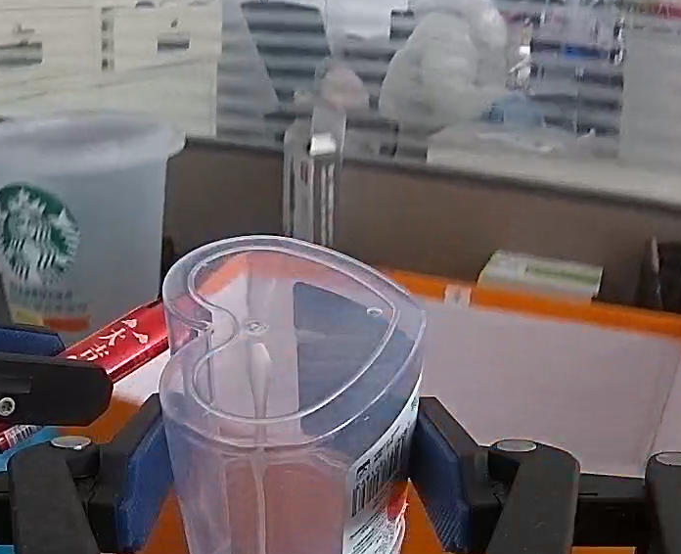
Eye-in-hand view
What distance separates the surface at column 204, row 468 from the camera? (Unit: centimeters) 10.9cm
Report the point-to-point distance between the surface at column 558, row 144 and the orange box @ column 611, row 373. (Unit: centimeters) 22.4cm
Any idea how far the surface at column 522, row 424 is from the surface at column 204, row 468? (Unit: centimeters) 37.1cm
